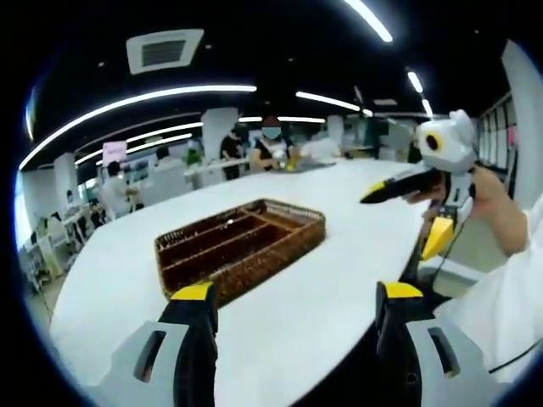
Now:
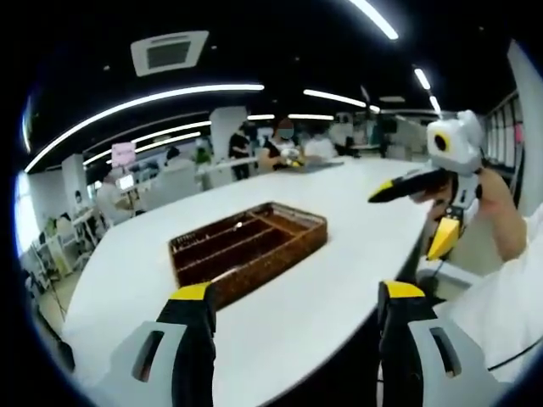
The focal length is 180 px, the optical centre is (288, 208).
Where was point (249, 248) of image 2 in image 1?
[242, 246]
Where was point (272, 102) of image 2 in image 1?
[265, 103]
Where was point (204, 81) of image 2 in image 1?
[198, 81]
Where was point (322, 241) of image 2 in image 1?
[320, 237]
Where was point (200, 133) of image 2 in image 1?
[192, 135]
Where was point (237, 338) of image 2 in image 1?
[231, 345]
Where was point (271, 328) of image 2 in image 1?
[269, 333]
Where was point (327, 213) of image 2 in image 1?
[324, 209]
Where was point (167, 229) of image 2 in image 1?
[155, 227]
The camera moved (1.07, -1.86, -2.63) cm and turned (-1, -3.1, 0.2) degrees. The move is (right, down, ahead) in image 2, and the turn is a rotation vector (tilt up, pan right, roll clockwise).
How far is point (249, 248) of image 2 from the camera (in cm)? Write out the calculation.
In image 1: (242, 246)
Lens distortion: small
Without the rotation = (242, 246) rotated by (1, 3.1, -0.2) degrees = (253, 242)
Disparity in y = 242 − 248 = -6 px, too small to triangulate
Estimated depth ≈ 38.3 cm
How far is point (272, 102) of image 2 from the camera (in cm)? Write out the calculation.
In image 1: (265, 103)
Lens distortion: too large to triangulate
Estimated depth ≈ 401.7 cm
